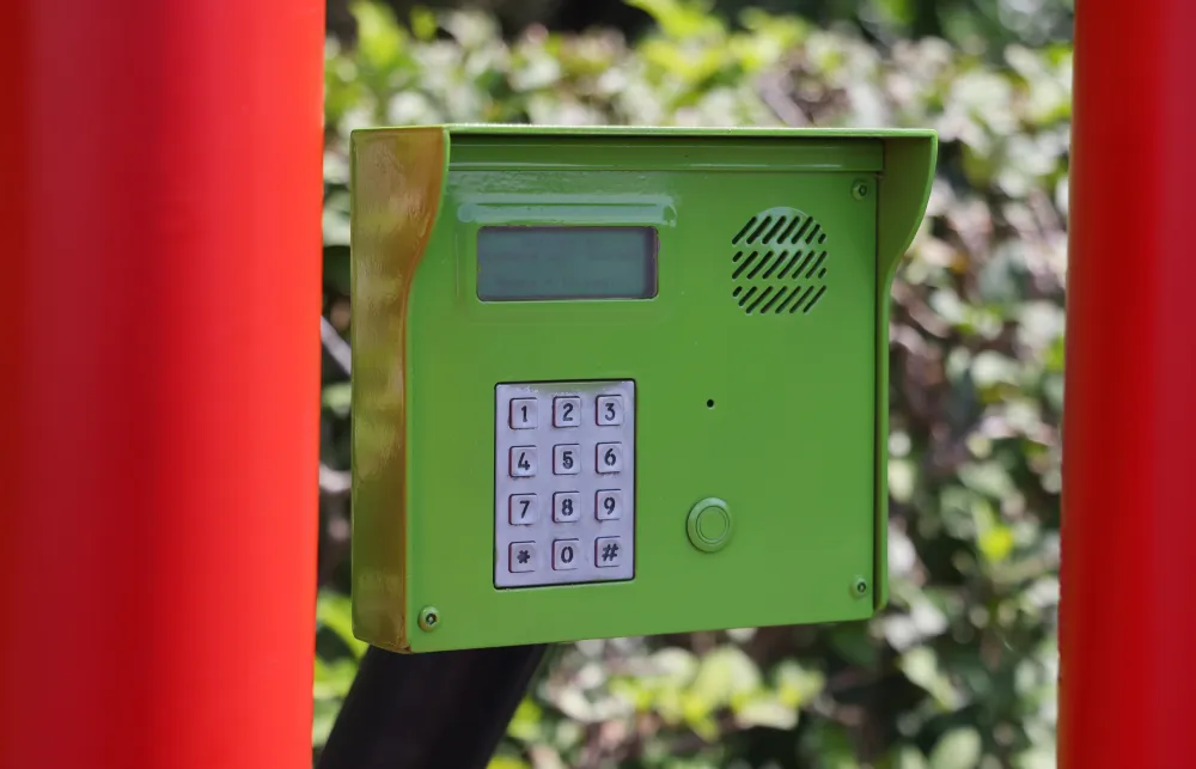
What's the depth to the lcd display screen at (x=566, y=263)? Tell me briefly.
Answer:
Looks like 1.29 meters.
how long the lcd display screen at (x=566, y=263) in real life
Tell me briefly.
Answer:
About 0.08 meters.
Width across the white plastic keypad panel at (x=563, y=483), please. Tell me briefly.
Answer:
Around 0.06 meters across.
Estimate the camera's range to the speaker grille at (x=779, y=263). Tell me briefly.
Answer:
The depth is 1.33 meters.
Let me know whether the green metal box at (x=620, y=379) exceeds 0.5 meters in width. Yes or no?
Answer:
no
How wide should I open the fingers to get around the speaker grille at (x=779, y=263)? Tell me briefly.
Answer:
Just about 0.05 meters.
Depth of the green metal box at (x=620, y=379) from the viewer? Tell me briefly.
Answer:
1.30 meters.
